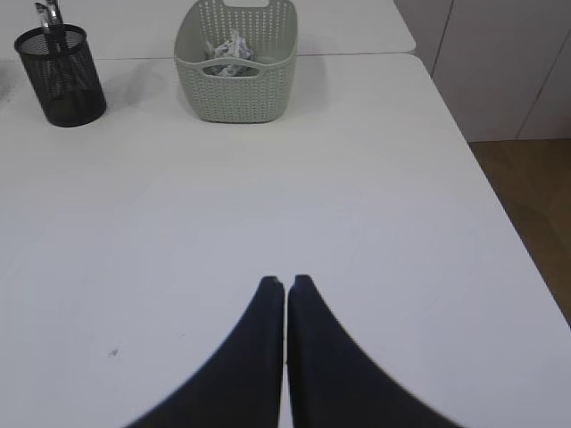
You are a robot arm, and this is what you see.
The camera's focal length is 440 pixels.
[request] Camera-to-point <155, 224> range? Use inches. Digits only.
[reply] 18
[request] Camera-to-grey-green basket @ <236, 89> range? Use inches. Digits only.
[reply] 21
[request] Camera-to-point <432, 279> range? Use inches. Digits only.
[reply] 16
[request] Camera-to-point <489, 310> range? Use inches. Digits only.
[reply] 15
[request] Camera-to-point <181, 135> range? Use inches. Digits only.
[reply] 22
